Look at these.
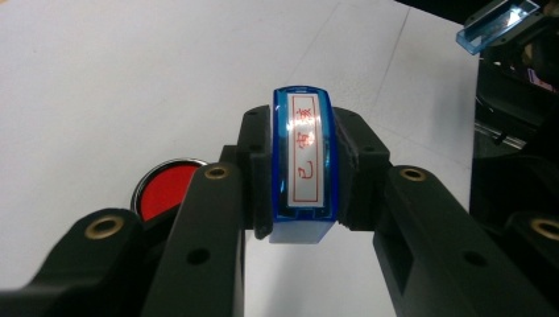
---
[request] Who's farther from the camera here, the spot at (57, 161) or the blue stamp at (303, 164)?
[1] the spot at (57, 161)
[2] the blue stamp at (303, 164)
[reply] 1
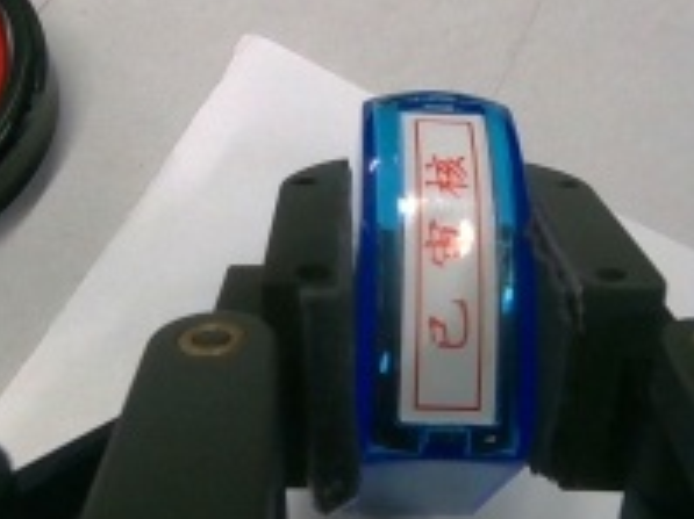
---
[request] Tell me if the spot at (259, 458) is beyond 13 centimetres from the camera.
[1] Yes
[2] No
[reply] 2
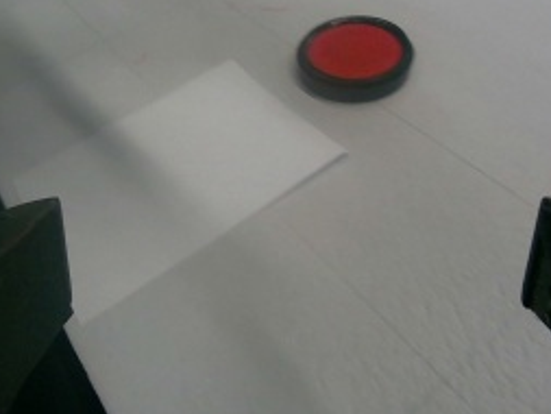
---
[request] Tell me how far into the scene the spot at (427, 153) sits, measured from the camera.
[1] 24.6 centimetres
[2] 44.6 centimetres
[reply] 1
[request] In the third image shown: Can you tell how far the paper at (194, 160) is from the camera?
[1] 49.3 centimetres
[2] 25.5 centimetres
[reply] 2
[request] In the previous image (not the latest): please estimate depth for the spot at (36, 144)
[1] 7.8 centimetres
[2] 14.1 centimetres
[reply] 2
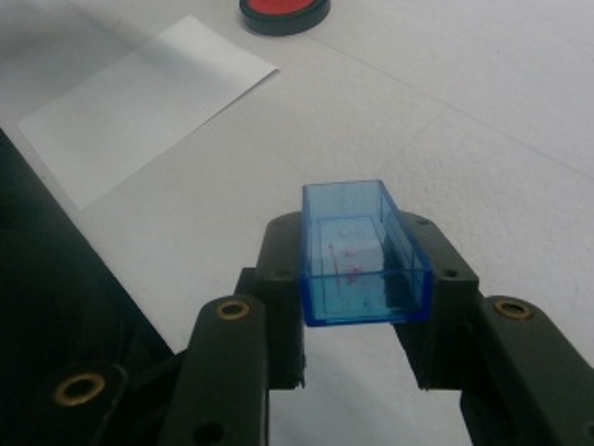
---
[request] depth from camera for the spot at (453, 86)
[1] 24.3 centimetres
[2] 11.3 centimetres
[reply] 1
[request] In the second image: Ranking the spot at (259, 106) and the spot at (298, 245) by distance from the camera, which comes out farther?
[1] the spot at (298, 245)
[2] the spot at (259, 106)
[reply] 2
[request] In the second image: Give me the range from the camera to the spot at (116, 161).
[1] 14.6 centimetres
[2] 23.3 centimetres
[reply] 1
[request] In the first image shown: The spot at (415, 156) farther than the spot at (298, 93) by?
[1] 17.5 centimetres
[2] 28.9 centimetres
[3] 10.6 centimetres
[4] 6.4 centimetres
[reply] 1
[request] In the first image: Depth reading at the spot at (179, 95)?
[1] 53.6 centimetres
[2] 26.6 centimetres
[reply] 2
